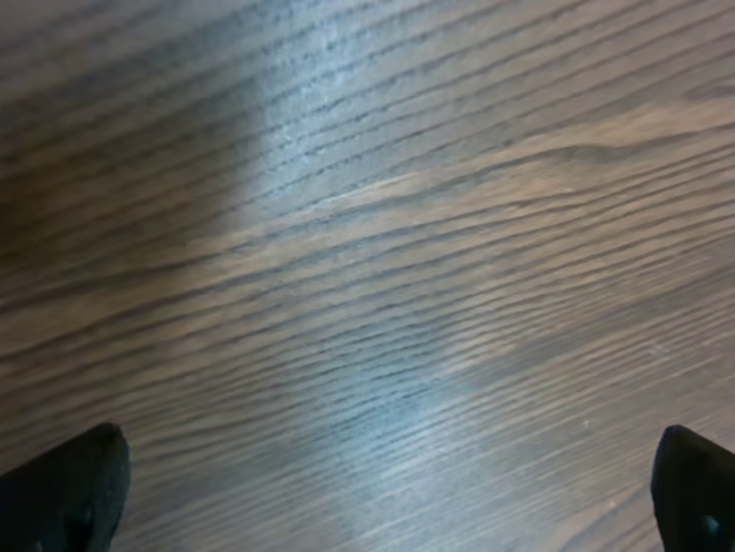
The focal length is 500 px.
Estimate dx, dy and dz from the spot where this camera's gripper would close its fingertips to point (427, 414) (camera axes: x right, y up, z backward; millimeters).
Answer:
(19, -16, -83)

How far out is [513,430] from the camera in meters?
0.191

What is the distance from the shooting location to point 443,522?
0.638 ft

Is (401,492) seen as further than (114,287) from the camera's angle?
Yes

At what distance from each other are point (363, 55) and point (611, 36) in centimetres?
8.3

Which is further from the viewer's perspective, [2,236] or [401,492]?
[401,492]

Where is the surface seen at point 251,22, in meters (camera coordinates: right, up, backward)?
(-0.030, 0.066, -0.131)

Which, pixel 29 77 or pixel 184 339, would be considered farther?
pixel 184 339

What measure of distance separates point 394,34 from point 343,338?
0.092 m

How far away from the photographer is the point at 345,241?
0.153 m

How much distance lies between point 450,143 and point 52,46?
107 mm

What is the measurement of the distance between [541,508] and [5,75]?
0.764ft

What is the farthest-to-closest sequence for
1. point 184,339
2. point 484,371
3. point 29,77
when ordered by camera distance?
point 484,371, point 184,339, point 29,77

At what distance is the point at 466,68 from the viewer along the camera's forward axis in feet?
0.485

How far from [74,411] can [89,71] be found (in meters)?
0.094

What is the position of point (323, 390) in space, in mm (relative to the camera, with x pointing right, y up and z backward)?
(-14, -38, -166)

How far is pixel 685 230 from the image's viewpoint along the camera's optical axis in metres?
0.185

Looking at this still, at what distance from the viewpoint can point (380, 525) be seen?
0.613ft

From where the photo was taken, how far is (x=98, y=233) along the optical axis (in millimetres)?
136

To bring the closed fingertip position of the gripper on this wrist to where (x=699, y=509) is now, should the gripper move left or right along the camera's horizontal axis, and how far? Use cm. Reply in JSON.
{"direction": "right", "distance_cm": 5.1}

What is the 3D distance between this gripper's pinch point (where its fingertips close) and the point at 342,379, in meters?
0.072

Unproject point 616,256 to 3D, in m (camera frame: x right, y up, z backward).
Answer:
(0.092, 0.007, -0.181)

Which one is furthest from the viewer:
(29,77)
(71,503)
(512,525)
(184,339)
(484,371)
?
(512,525)

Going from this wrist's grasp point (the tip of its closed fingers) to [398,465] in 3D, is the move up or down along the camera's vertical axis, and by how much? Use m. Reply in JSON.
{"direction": "down", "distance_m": 0.035}

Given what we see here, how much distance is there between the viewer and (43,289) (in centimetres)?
13.6

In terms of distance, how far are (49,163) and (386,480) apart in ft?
0.479

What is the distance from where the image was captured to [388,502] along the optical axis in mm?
185
